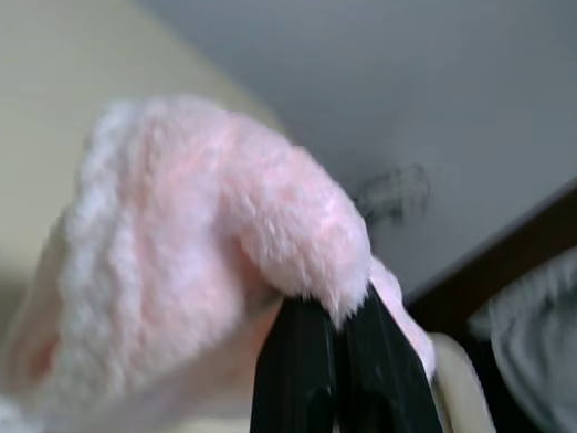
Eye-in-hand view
[request] Quick one: depth of the surface at (270, 350)?
[reply] 8.3 cm
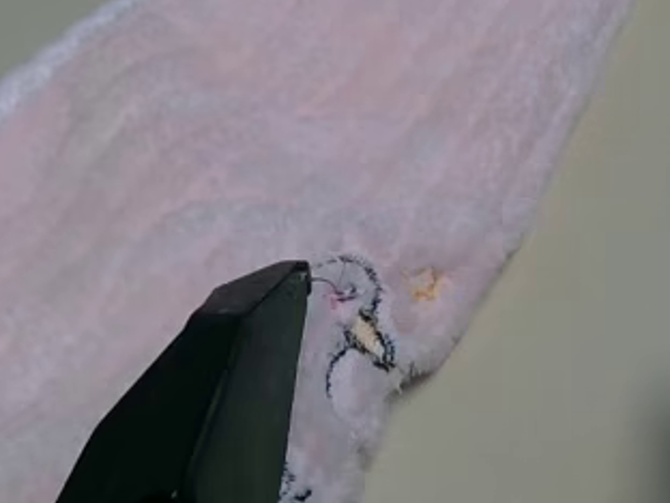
[request] Quick one: depth of the towel at (213, 177)?
[reply] 17.4 cm
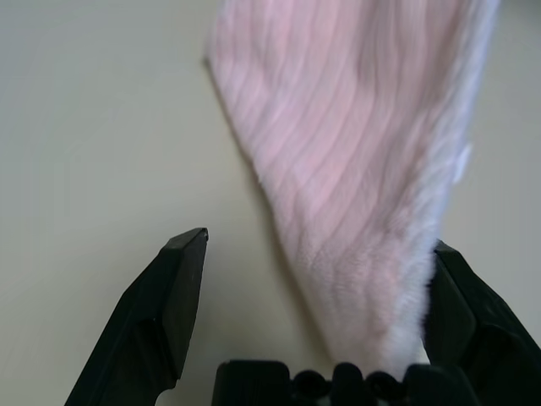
[request] Quick one: depth of the surface at (532, 231)?
[reply] 16.5 cm
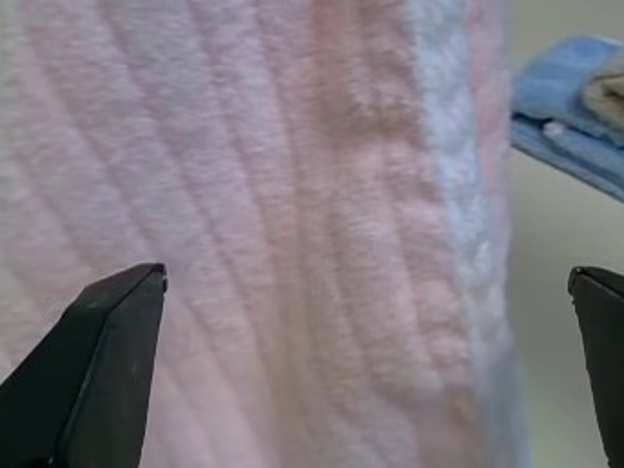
[request] Quick one: depth of the surface at (621, 93)?
[reply] 38.4 cm
